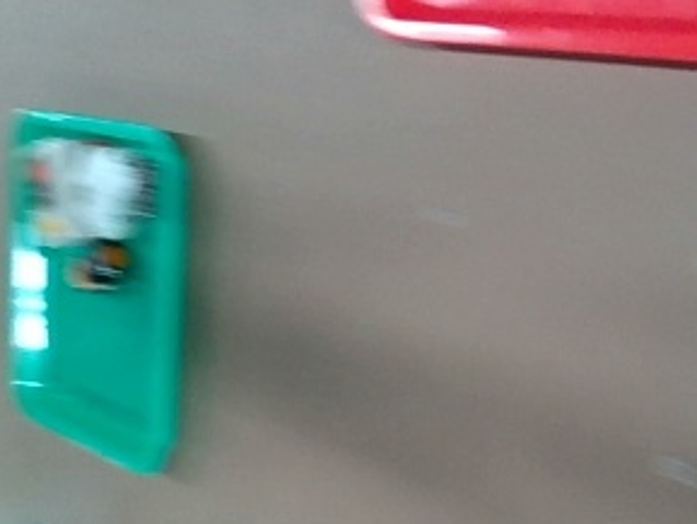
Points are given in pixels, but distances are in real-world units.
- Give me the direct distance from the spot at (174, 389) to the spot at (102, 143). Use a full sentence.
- The straight-line distance between the spot at (174, 389) and the spot at (102, 143) is 247 millimeters.
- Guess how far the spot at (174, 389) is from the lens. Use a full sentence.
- In camera coordinates, the spot at (174, 389) has a depth of 895 millimeters.
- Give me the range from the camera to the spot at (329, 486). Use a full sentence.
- The camera sees the spot at (329, 486) at a depth of 781 millimeters.
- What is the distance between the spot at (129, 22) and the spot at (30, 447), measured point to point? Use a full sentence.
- distance from the spot at (129, 22) to the spot at (30, 447) is roughly 517 millimeters
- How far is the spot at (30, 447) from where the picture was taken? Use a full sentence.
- In camera coordinates, the spot at (30, 447) has a depth of 1108 millimeters.
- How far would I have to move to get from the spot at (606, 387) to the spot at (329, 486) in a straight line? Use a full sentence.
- Measured in 3D, the distance from the spot at (606, 387) to the spot at (329, 486) is 279 millimeters.
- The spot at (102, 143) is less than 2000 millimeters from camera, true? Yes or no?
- Yes.
